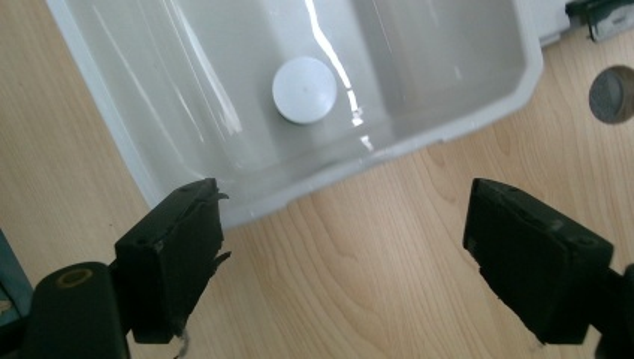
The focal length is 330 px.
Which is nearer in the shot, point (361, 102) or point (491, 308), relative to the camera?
point (361, 102)

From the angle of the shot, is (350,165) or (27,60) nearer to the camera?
(350,165)

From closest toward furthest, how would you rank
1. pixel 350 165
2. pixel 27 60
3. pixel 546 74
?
1. pixel 350 165
2. pixel 27 60
3. pixel 546 74

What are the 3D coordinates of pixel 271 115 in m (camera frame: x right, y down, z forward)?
(-0.035, -0.049, 0.254)

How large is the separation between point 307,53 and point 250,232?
14.9 cm

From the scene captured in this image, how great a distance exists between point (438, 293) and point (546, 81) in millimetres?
202

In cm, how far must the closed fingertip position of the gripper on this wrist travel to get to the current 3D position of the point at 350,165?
2.6

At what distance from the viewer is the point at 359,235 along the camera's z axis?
0.895 feet

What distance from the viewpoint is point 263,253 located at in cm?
26.9

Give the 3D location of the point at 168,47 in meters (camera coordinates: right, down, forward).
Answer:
(-0.110, -0.098, 0.240)

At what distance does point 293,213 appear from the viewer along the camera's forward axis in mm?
266

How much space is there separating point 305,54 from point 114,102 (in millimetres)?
156

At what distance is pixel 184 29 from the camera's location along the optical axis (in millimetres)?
240

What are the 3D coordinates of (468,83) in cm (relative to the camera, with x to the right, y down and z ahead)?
(8.8, -5.6, 18.7)

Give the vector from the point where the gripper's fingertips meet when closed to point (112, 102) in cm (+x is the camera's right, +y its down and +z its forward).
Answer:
(-9.0, -3.7, 1.6)

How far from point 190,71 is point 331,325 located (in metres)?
0.237

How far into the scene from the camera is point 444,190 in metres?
0.274

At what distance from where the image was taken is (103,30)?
0.489 ft

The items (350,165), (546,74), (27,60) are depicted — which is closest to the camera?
(350,165)

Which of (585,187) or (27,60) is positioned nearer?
(27,60)

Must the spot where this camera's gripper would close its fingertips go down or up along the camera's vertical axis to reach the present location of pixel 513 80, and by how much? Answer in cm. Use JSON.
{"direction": "up", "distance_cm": 5.1}

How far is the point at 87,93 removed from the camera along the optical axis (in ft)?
0.795

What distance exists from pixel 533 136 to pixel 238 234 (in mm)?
260

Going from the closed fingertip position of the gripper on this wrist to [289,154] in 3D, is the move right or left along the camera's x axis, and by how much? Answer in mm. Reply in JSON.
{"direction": "left", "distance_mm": 30}

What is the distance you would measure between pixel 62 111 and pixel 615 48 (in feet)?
1.461

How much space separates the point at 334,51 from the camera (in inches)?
9.89

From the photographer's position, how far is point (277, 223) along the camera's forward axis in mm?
266
